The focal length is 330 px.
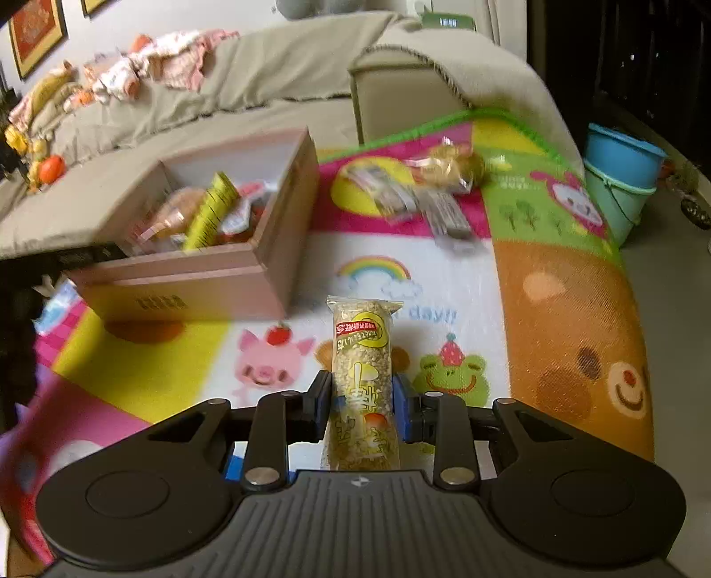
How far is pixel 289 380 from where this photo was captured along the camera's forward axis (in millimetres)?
198

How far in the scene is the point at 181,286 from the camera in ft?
0.675

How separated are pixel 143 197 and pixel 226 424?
33.8 centimetres

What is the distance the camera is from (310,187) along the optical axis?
31.5 centimetres

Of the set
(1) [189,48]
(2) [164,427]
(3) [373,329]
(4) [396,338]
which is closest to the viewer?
(2) [164,427]

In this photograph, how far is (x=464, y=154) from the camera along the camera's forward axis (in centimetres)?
29.1

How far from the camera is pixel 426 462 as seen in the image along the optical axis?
0.498ft

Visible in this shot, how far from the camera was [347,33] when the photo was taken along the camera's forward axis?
28.90 inches

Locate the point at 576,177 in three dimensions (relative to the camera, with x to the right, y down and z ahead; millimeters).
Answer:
(286, -163, 351)

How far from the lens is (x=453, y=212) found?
271mm

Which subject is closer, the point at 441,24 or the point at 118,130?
the point at 441,24

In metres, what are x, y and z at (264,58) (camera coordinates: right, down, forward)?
(-0.307, -0.765, 0.808)

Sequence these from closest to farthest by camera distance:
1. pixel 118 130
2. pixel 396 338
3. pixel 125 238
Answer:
pixel 396 338 < pixel 125 238 < pixel 118 130

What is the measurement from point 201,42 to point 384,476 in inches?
49.21

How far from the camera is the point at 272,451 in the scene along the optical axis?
0.213 feet

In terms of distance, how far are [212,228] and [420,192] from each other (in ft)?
0.620

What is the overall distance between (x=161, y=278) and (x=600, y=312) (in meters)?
0.321

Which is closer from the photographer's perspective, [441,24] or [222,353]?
[222,353]

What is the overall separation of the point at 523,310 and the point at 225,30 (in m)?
1.319

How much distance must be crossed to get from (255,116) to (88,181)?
2.163 feet

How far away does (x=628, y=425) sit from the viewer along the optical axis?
14.4cm

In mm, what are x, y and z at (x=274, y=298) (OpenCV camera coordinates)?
(-58, -1, 216)

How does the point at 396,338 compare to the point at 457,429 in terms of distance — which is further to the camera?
the point at 396,338
